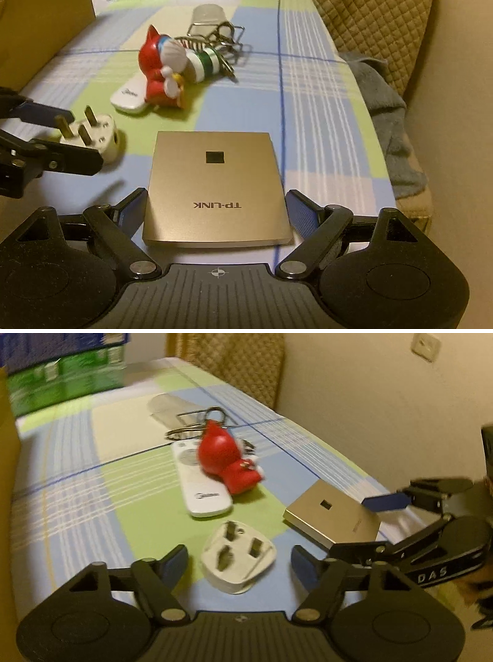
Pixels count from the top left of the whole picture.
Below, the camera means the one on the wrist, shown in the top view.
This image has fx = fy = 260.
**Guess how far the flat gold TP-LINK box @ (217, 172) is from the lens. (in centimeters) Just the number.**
15.0

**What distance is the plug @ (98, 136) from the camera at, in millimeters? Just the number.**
187

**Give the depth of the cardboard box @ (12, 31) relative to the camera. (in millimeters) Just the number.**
249

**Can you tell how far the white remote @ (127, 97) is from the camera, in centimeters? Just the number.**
23.6

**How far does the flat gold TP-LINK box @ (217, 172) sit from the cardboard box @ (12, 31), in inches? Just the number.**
13.3

